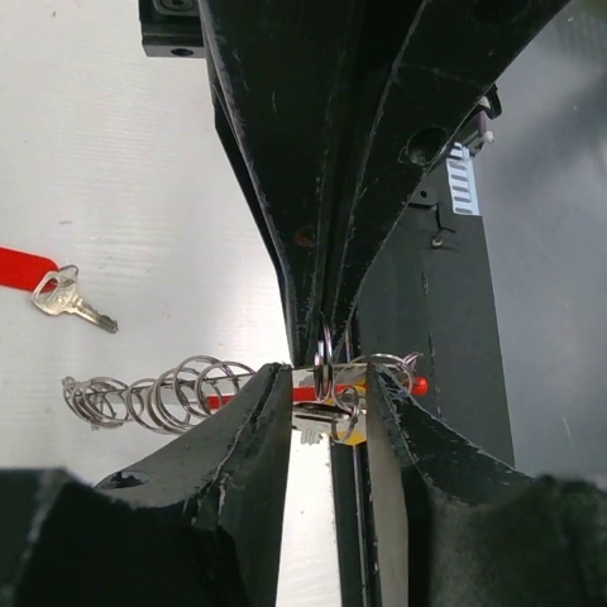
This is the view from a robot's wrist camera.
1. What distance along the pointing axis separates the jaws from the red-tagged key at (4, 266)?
14.3 centimetres.
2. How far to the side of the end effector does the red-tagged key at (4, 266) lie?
Left by 19.4 centimetres.
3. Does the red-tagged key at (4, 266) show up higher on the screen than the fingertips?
Yes.
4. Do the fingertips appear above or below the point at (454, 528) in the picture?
Above.
